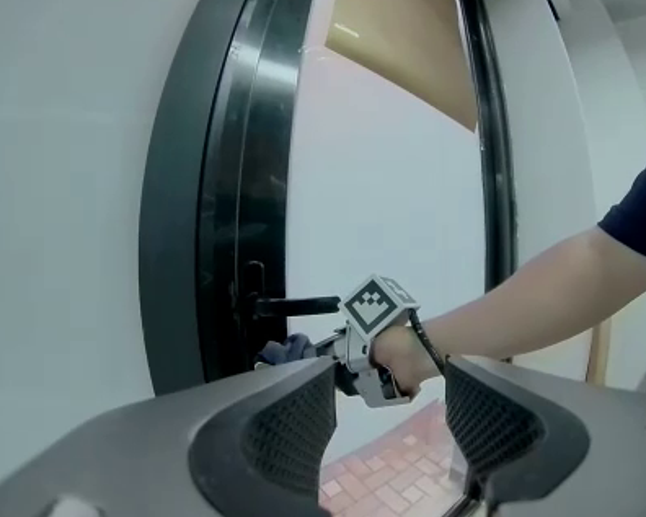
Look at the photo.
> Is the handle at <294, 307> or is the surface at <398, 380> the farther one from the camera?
The handle at <294, 307>
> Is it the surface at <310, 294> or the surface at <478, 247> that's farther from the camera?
The surface at <478, 247>
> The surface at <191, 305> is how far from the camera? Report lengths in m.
Roughly 0.283 meters
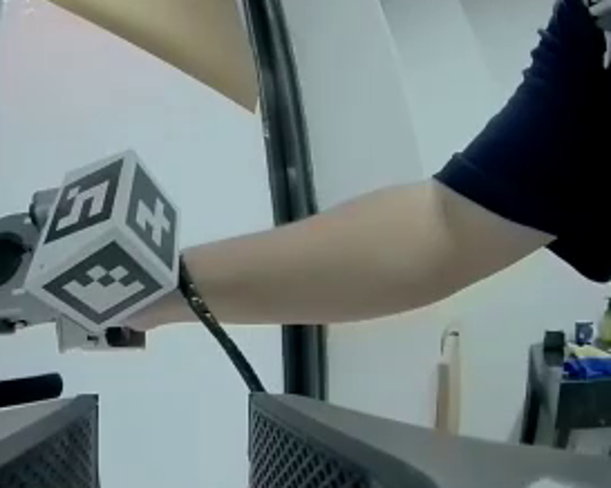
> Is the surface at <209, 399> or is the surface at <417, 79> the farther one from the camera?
The surface at <417, 79>
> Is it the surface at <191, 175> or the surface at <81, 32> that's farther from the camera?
The surface at <191, 175>
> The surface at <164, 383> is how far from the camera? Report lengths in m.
Roughly 0.449 meters
